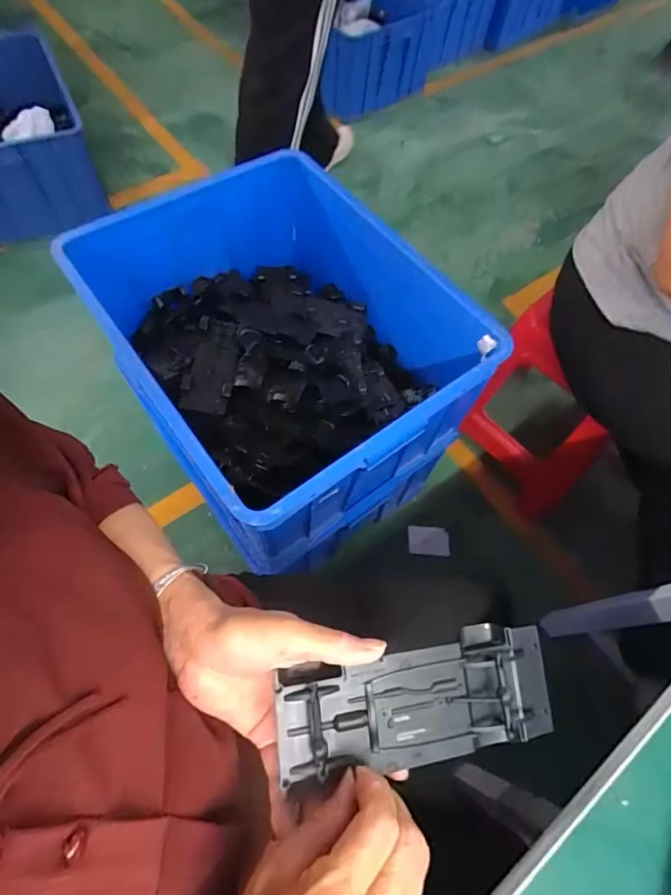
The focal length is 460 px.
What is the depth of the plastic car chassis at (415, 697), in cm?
30.5
